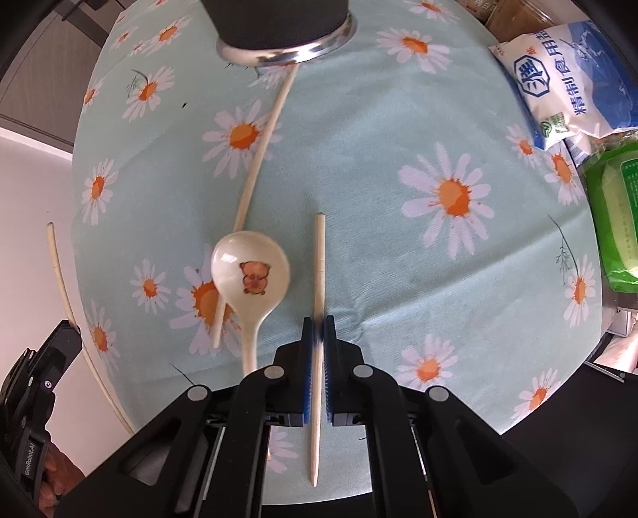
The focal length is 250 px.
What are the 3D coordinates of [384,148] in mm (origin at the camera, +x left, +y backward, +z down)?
(-40, -127, -68)

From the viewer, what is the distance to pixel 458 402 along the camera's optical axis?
0.198ft

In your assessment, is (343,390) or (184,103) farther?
(184,103)

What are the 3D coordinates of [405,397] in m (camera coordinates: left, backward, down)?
(-0.031, -0.073, 0.046)

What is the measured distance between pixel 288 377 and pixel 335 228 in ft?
0.263

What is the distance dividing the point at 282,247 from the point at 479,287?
4.67 inches

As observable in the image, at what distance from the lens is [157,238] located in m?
0.138

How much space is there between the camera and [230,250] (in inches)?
4.74

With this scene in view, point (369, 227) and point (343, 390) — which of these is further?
point (369, 227)

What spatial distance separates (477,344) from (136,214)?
248 millimetres

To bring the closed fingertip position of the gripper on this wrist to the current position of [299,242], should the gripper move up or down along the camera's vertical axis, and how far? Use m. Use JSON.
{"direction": "up", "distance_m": 0.048}

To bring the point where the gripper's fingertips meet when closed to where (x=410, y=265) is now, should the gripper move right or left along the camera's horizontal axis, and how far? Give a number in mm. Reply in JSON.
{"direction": "right", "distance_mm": 50}

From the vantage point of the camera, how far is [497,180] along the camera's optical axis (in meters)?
0.121

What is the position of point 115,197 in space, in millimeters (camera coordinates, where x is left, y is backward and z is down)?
(162, -142, -54)

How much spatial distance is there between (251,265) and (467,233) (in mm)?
125

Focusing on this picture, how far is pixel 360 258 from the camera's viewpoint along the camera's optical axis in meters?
0.129

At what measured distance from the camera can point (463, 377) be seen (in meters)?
0.124

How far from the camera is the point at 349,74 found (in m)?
0.128

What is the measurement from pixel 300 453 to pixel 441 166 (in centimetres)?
20.8

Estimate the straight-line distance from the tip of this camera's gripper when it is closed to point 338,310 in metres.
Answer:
0.016

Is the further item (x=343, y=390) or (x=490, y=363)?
(x=490, y=363)

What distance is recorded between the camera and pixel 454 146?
124mm

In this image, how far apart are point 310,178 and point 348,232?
0.037 metres

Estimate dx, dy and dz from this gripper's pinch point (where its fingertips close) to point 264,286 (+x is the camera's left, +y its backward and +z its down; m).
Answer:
(0.029, -0.001, -0.025)

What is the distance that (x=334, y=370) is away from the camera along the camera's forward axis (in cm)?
8.3
